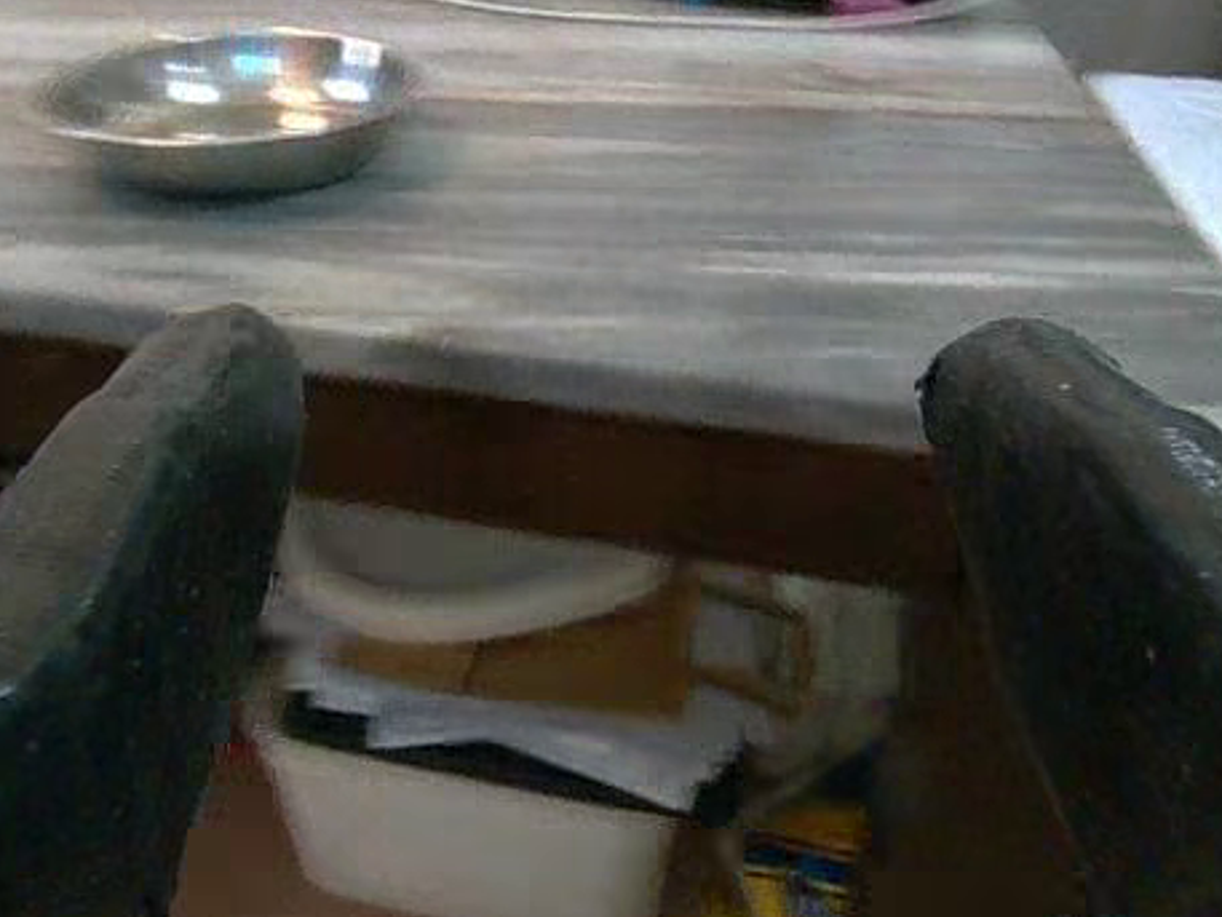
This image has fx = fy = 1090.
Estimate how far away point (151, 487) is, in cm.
6.8
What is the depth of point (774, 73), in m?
0.508
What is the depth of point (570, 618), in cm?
80.4
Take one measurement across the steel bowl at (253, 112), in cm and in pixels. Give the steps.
Real size ≈ 12.5 cm
Endpoints: (38, 112), (399, 112)
Size in pixels = 399 - 38 = 361 px
